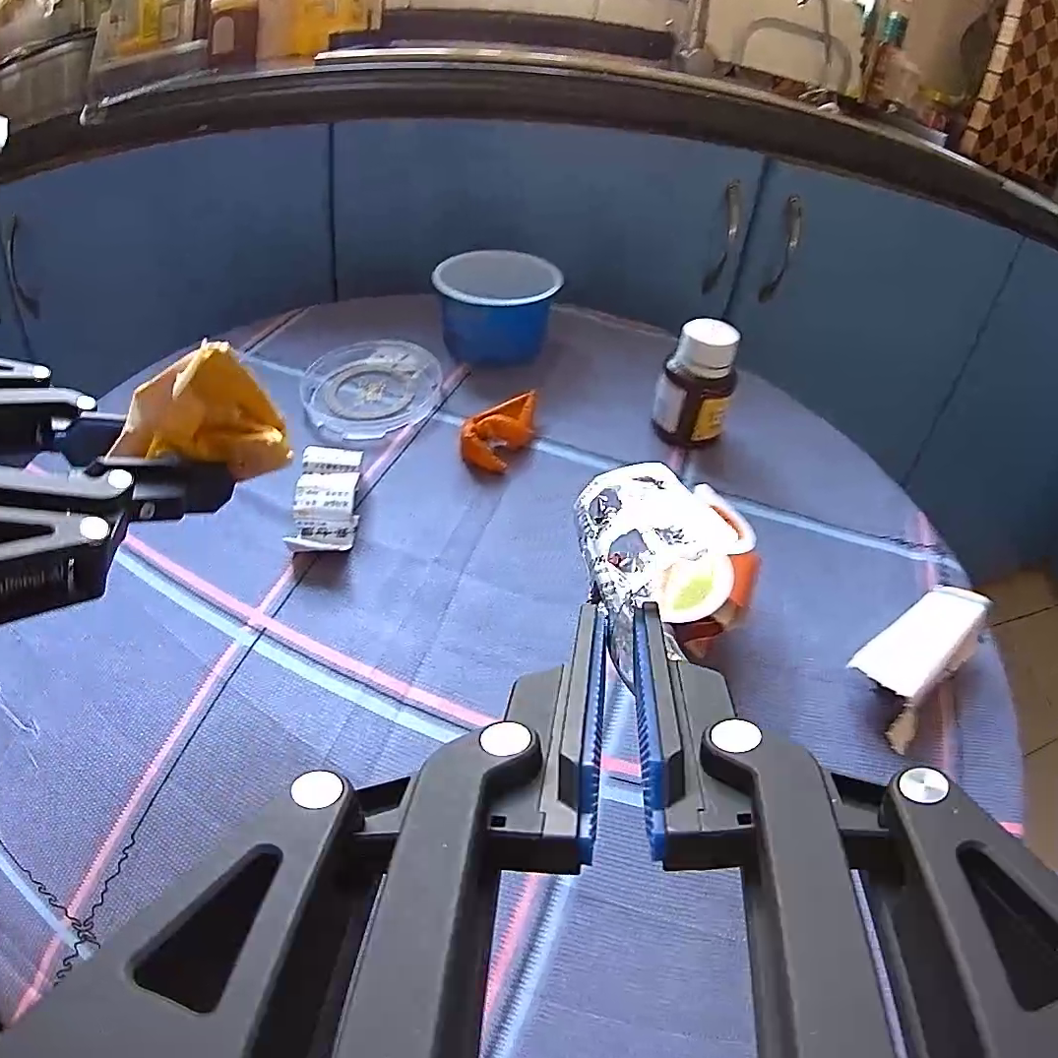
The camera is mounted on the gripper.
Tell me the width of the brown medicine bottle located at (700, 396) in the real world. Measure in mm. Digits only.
42
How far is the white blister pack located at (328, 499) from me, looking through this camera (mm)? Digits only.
261
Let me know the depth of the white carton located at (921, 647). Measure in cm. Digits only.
23.3
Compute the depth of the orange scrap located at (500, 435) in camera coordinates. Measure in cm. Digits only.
32.5
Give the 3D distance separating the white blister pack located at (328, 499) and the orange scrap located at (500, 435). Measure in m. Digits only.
0.102
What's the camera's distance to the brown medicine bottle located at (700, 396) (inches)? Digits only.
13.2
